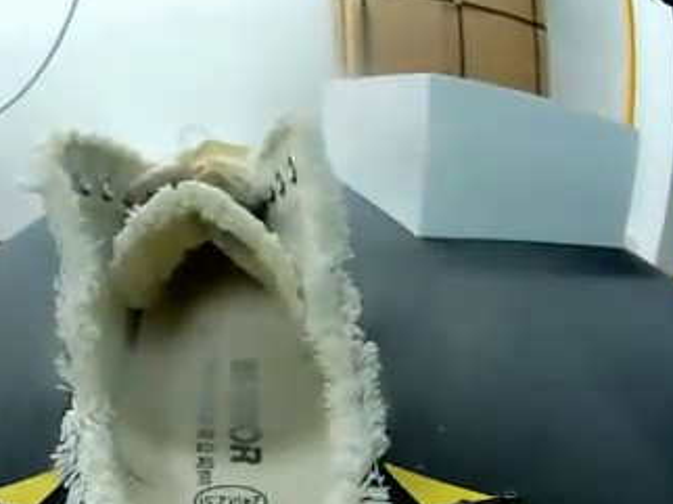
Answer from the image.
Question: Estimate how far from the lens the cream insole at (x=224, y=429) is.
Answer: 11.2 cm

Question: Depth order question: does the spot at (x=109, y=216) come after the spot at (x=310, y=3) going away from the camera?
Answer: no

Question: Can you tell how far the spot at (x=184, y=143) is from the camera?
Answer: 144.4 cm

Question: Report the depth value at the spot at (x=402, y=111).
Answer: 39.8 cm

